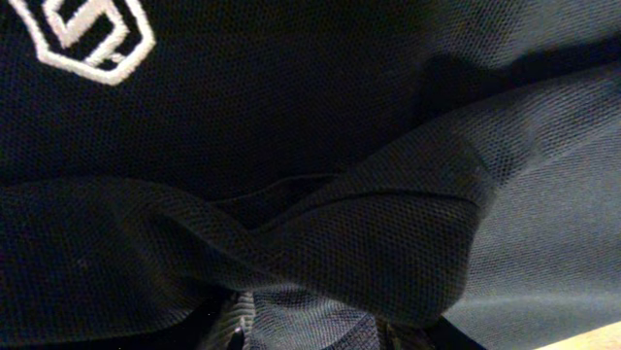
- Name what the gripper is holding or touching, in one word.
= Fabric
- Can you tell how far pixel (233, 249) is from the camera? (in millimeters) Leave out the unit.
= 74
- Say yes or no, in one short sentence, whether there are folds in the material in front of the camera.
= Yes, the material has folds in it.
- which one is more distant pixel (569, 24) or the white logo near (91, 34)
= pixel (569, 24)
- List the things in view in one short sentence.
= A dark, rumpled piece of fabric with a white emblem, the tips of a gripper, and a bit of a pale surface are in view.
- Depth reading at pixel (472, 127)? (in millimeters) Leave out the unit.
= 80
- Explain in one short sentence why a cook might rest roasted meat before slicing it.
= Resting lets the juices settle so that less of them runs out when the meat is cut.
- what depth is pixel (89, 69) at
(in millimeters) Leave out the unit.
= 63
